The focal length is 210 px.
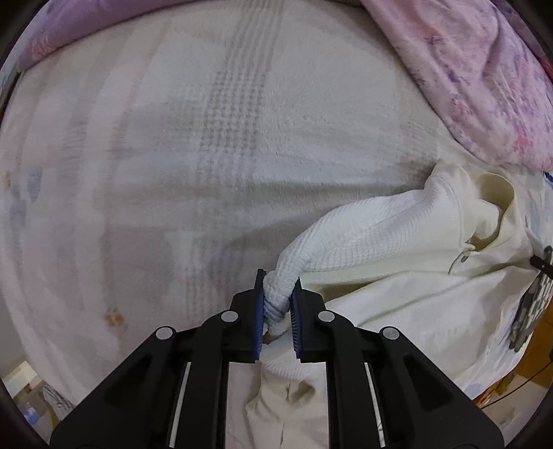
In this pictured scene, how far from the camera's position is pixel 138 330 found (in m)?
0.176

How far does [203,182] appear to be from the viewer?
171 mm

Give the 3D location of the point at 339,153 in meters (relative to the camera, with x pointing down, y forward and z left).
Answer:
(-0.062, 0.179, -0.057)

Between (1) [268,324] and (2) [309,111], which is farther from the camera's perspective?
(2) [309,111]

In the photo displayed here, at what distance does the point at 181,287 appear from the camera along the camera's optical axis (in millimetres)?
176

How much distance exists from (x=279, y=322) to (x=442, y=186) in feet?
0.582

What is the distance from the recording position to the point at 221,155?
171 mm

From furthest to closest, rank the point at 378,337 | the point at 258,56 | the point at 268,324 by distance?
the point at 258,56, the point at 268,324, the point at 378,337

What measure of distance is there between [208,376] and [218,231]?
13.6 centimetres

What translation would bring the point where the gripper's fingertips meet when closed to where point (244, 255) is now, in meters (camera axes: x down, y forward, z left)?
(-0.007, 0.047, 0.027)

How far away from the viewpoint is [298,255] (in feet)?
0.357

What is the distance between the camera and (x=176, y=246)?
17.3cm

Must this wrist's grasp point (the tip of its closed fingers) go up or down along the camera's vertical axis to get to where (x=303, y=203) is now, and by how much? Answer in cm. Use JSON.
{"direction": "up", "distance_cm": 5.1}

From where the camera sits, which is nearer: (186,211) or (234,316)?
(234,316)

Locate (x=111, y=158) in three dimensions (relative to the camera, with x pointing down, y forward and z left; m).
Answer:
(-0.066, 0.160, 0.169)

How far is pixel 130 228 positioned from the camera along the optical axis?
6.60 inches

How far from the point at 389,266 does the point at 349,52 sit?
228 millimetres

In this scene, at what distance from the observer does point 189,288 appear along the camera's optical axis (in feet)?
0.579

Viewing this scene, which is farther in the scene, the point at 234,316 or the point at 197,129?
the point at 197,129

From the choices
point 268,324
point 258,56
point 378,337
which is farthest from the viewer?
point 258,56

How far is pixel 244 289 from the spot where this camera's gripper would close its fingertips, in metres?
0.062

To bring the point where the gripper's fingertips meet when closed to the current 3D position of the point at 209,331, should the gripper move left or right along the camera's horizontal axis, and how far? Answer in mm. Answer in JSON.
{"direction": "left", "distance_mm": 24}

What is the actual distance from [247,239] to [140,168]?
0.400 feet

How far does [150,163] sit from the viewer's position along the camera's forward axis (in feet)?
0.542

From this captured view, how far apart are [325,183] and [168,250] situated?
0.497 feet

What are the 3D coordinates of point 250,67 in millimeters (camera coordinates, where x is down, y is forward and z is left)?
(-150, 165, 26)

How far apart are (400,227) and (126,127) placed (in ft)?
0.867
